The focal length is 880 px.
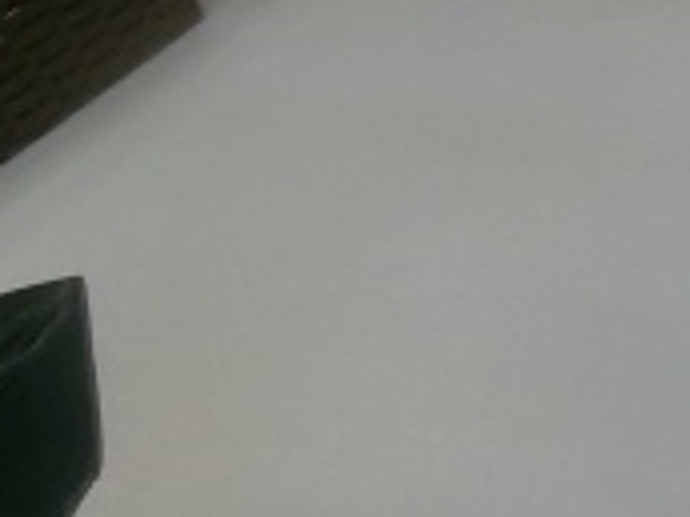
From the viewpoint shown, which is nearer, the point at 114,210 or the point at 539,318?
the point at 539,318

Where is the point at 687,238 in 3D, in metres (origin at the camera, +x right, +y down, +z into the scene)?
(0.110, -0.006, 0.270)

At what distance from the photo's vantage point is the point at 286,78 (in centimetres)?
44.3

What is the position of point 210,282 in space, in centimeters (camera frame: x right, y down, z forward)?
(-4.8, 0.9, 32.5)

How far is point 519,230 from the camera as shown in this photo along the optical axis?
0.978 feet

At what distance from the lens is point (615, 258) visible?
0.893ft

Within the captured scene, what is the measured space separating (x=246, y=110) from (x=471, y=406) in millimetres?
229

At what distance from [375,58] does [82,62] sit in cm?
15.8

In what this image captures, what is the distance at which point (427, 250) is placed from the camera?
303 mm

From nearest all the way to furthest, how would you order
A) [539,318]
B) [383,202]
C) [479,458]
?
[479,458] → [539,318] → [383,202]

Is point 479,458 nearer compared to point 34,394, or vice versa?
point 34,394

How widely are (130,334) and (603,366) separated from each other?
16.4 centimetres

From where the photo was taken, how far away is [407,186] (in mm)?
338

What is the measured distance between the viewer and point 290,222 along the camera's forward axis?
340 millimetres

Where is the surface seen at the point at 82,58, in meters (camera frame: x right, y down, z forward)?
(-0.137, -0.105, 0.473)

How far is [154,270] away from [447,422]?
0.146 meters

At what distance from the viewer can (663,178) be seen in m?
0.298

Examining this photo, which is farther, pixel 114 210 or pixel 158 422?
pixel 114 210

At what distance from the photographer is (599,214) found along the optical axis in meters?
0.292

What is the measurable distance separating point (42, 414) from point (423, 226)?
9.59 inches

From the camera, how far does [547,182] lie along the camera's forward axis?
1.030 feet

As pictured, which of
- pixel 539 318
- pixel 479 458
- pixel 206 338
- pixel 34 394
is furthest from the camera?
pixel 206 338

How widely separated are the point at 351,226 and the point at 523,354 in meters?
0.098
